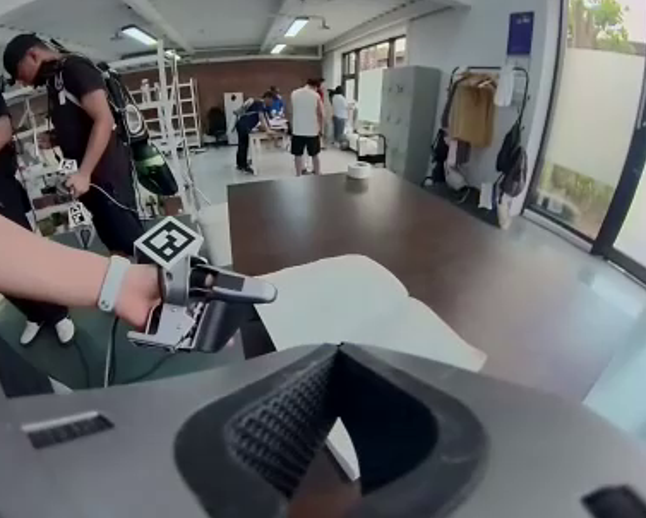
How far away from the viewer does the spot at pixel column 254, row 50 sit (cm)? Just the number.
492
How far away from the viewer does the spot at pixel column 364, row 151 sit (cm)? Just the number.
369
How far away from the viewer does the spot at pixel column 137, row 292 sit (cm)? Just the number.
27
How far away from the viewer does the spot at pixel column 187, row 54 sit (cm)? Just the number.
466
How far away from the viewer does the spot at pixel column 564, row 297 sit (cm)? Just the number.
48
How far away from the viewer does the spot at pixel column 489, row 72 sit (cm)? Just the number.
190
